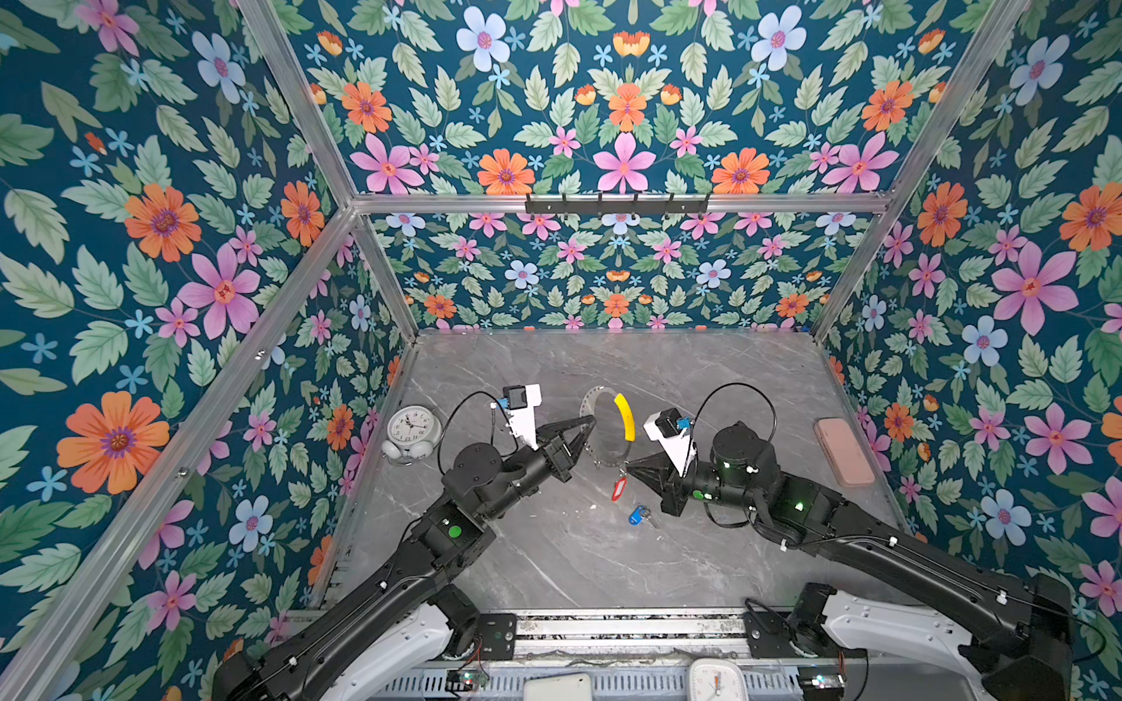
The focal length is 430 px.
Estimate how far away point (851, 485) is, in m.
0.922
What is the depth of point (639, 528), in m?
0.884
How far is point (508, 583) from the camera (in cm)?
82.0
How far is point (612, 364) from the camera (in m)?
1.158
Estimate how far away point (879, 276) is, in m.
1.023
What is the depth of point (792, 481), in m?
0.557
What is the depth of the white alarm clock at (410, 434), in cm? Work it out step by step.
Endpoints: (402, 463), (419, 406)
Real size ~ 13.4 cm
Apparent size = sqrt((419 - 402)**2 + (463 - 406)**2) = 59 px
Distance from the camera = focal length * real size / apparent size = 430 * 13.4 / 59 = 97.7 cm
